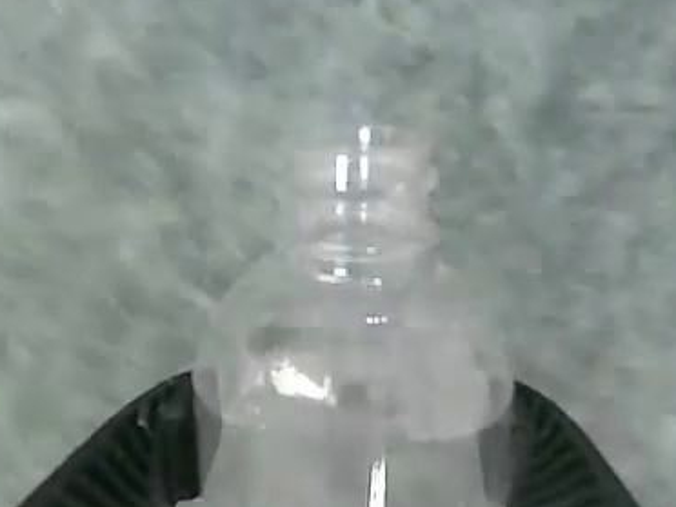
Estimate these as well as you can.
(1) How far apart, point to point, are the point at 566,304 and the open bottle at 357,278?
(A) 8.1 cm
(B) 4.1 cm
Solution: (B)
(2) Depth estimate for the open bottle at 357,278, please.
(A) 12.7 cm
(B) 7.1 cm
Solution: (A)
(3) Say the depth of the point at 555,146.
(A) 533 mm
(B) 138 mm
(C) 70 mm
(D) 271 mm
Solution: (B)
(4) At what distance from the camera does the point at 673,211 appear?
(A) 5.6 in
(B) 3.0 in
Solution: (A)
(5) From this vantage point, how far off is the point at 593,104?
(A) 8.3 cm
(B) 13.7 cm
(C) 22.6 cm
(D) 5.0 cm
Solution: (B)
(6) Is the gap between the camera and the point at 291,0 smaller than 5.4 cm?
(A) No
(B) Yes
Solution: (A)
